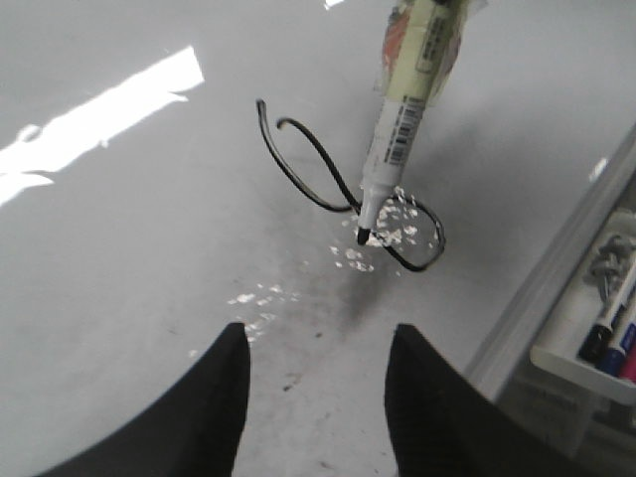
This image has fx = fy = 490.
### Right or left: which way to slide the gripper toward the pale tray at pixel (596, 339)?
right

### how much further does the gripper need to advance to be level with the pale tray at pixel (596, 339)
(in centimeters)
26.3 cm

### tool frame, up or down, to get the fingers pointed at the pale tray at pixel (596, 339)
down

